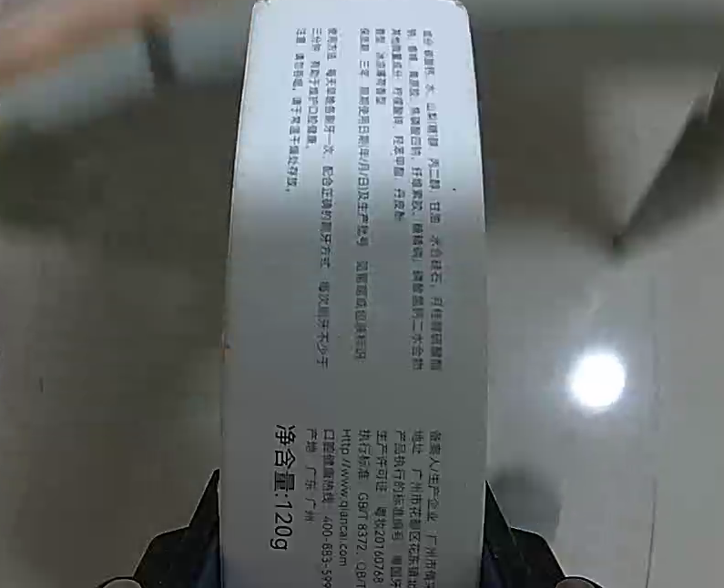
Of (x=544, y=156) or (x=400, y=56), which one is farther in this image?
(x=544, y=156)

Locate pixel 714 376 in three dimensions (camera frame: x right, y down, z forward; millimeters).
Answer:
(544, 116, 737)

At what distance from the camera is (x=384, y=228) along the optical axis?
0.311 feet

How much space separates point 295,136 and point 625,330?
0.804 meters

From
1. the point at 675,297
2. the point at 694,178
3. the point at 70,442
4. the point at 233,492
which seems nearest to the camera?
the point at 233,492

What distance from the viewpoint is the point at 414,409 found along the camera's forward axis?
0.298ft

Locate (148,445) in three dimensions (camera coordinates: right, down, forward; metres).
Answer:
(-0.387, 0.271, 0.941)

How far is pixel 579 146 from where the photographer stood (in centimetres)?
81.6

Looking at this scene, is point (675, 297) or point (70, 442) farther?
point (70, 442)

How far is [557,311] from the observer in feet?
2.677

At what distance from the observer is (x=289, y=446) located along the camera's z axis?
0.089 meters

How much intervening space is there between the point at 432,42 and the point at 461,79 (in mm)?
10

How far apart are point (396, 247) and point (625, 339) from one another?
797mm

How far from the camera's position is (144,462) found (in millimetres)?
943

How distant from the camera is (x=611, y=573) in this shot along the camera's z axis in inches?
29.11

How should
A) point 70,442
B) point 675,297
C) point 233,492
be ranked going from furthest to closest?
point 70,442, point 675,297, point 233,492

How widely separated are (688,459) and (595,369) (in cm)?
21.4

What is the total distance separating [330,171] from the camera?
0.096m

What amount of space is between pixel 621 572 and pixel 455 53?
882 millimetres

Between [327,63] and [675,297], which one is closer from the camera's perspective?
[327,63]

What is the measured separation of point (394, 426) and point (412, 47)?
72 millimetres

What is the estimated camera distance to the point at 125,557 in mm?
962

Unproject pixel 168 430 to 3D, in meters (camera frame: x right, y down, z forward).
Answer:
(-0.340, 0.236, 0.927)
